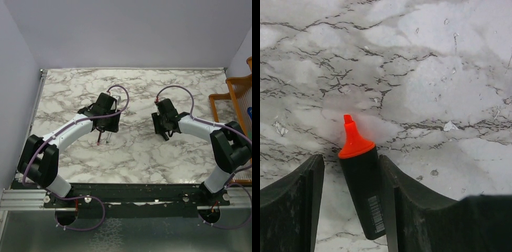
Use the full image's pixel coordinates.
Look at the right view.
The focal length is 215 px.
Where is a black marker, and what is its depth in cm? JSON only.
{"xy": [364, 196], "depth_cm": 14.7}
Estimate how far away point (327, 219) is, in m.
0.179
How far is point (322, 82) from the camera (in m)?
0.147
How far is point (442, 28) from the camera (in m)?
0.136
